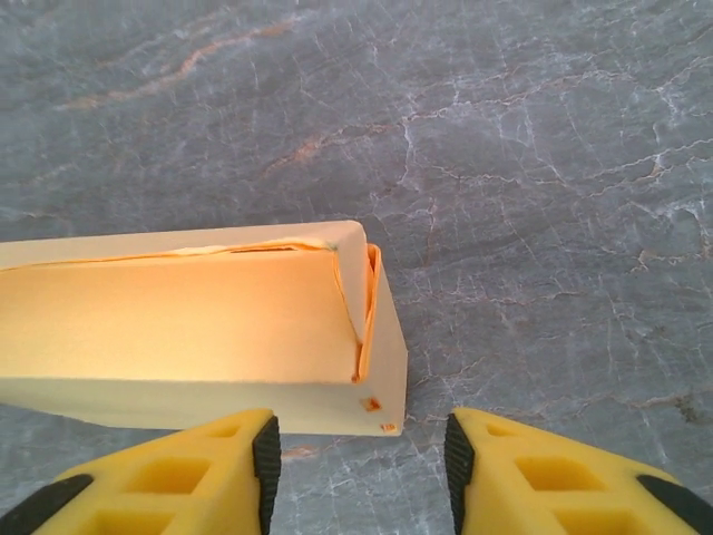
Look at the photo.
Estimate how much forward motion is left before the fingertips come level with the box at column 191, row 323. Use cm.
2.8

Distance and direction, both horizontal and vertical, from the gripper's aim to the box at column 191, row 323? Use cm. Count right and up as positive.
-4.6, 0.8

